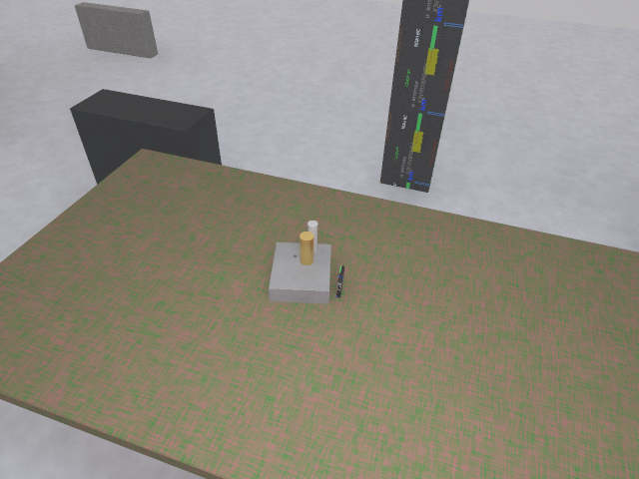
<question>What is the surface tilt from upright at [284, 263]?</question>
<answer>about 90 deg</answer>
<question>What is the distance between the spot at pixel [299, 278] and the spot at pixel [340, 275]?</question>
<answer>about 8 cm</answer>
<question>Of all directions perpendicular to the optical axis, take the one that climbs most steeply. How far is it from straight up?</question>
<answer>about 41 deg</answer>
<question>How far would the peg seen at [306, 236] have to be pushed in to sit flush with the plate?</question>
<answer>about 6 cm</answer>
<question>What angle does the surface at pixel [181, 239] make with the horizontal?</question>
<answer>about 0 deg</answer>
